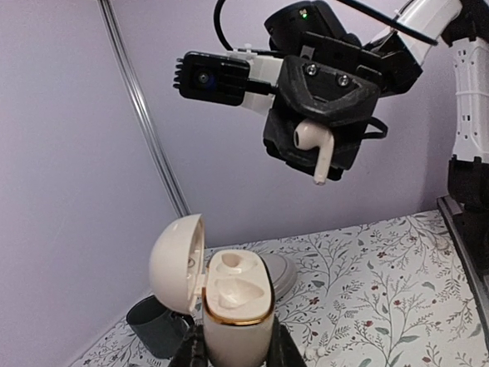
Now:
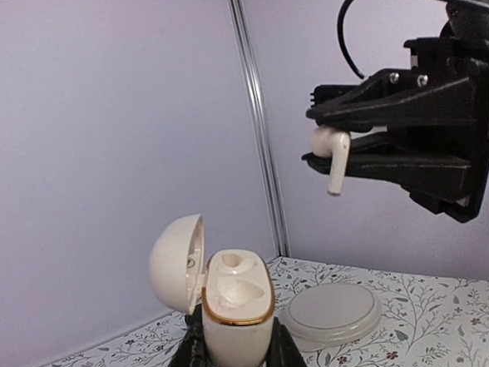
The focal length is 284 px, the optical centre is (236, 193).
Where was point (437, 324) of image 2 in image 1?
[348, 266]
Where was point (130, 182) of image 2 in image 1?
[45, 213]
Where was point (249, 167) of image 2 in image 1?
[147, 175]
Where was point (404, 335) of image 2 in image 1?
[321, 282]
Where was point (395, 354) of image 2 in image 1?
[316, 299]
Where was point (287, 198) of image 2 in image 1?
[189, 195]
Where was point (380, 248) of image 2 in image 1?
[283, 218]
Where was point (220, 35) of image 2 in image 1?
[101, 57]
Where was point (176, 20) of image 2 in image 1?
[59, 50]
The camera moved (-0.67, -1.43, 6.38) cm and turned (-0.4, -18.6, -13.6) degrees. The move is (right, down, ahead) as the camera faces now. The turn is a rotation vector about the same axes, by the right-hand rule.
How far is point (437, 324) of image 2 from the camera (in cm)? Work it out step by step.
In image 1: (348, 266)
Lens distortion: too large to triangulate
Depth by eye ≈ 34.7 cm
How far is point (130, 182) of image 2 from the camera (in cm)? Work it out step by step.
In image 1: (45, 213)
Lens distortion: too large to triangulate
Depth by eye ≈ 58.2 cm
